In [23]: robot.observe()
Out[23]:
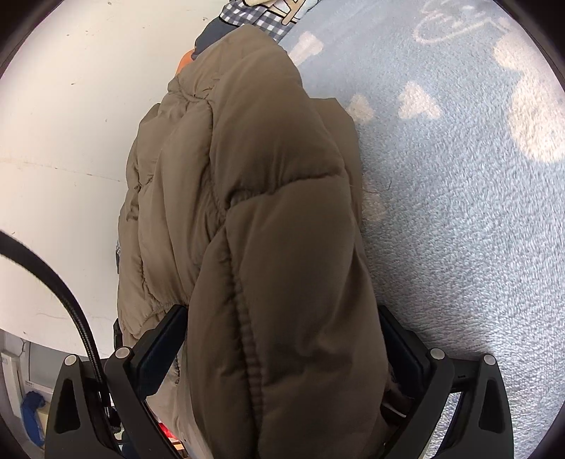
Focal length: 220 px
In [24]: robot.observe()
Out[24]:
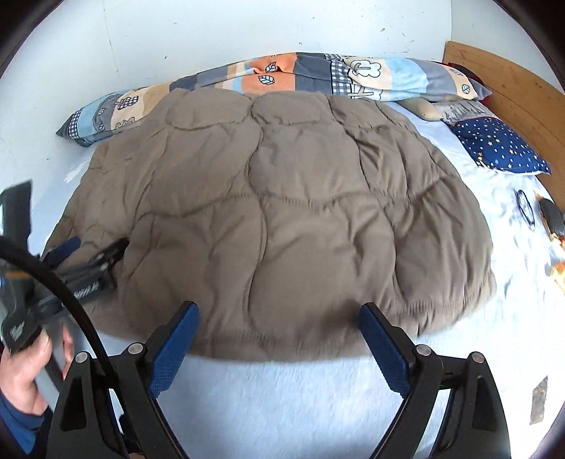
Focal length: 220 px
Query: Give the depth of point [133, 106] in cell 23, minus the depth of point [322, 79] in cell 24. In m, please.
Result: 0.127m
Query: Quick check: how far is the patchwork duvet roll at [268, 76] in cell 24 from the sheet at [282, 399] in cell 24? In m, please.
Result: 0.781m
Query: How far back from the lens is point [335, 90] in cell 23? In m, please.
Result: 0.143m
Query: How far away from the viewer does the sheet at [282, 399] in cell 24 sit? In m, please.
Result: 0.146m
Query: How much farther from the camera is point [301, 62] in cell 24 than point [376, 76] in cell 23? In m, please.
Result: 0.420m
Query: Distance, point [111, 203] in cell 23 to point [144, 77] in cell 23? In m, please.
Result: 0.798m
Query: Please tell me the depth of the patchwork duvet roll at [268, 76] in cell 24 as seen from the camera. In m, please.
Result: 0.551m
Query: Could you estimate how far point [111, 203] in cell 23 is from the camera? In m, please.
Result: 1.028m
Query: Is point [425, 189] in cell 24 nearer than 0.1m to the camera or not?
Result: No
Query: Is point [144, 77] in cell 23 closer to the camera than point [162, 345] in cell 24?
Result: No
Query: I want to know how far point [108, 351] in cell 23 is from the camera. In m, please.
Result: 0.757m
